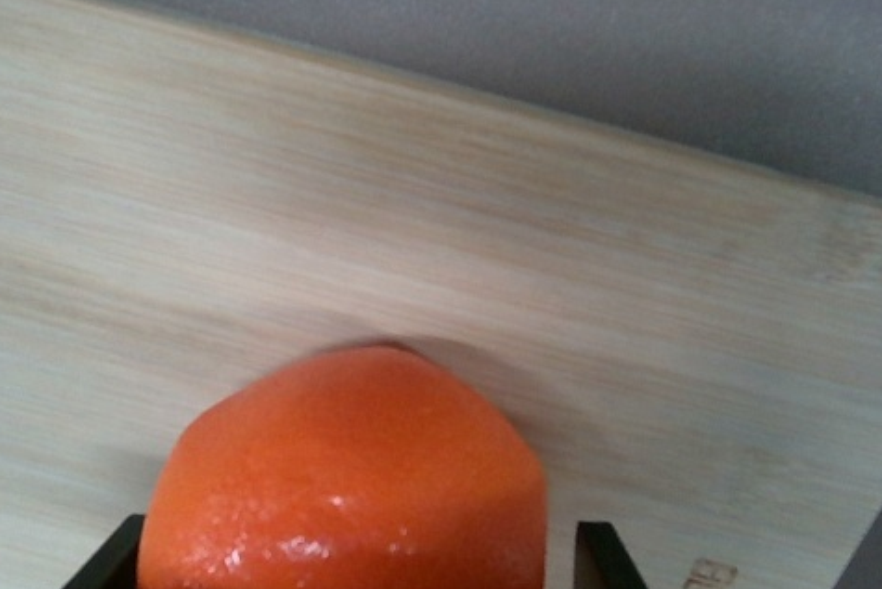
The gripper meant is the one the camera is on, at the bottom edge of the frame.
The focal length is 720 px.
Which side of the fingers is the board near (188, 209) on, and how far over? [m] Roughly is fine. Left: 0.04 metres.
